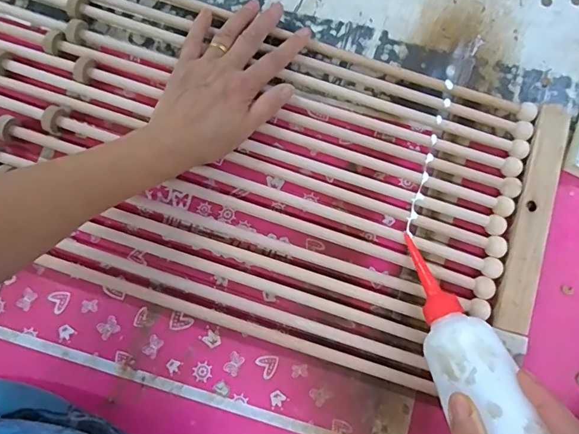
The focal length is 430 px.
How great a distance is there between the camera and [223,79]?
0.38 meters

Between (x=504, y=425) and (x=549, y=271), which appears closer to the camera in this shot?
(x=504, y=425)

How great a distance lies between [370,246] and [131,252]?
224 mm

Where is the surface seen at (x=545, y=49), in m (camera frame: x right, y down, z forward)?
(0.258, -0.170, 0.429)

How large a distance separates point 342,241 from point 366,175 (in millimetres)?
69

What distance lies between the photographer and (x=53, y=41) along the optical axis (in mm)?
413

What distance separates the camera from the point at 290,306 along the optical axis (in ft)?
1.32

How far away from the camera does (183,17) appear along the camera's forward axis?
440 mm

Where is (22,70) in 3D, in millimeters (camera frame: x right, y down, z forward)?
(-266, -147, 422)

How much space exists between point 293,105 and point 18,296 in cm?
31.4

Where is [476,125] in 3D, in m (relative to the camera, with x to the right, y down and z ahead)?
(0.183, -0.090, 0.422)

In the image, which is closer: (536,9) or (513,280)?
(513,280)

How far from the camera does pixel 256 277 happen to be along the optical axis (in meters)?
0.41

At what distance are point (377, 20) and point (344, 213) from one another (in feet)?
0.67

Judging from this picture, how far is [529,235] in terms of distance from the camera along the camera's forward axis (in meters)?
0.39

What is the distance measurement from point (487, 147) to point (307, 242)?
19.6cm

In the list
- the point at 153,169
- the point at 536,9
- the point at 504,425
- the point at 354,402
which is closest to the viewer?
the point at 504,425

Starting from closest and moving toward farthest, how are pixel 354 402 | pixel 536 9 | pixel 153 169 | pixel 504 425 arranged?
1. pixel 504 425
2. pixel 153 169
3. pixel 354 402
4. pixel 536 9

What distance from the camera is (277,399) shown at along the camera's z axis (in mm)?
395

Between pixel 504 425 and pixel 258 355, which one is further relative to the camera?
pixel 258 355

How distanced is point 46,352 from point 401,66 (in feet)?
1.42

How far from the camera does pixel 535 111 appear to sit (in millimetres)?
405

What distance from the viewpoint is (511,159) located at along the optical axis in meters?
0.40
